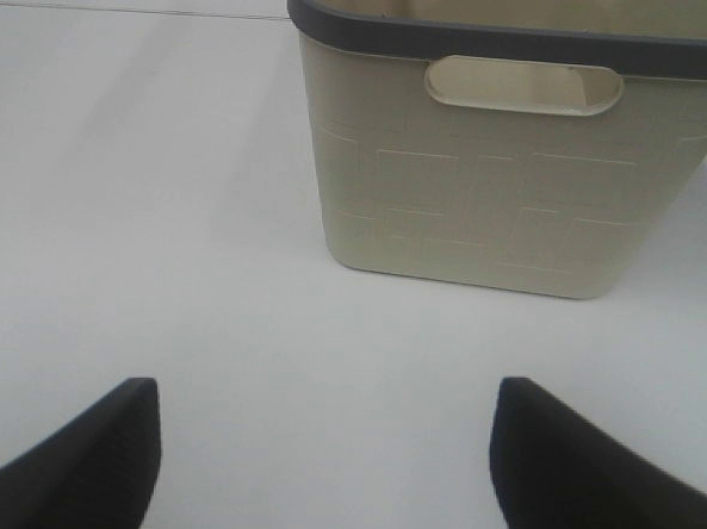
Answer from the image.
Operator: From the fingertips, how far forward (along the gripper axis) is the beige basket at (522,172) in inches? Answer in JSON.
Robot: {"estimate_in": 9.1}
Operator: What's the planar correction from the current tool axis to the beige basket at (522,172) in inches? Answer in JSON. Count left and down as positive.
Robot: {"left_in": -4.6, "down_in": 0.0}
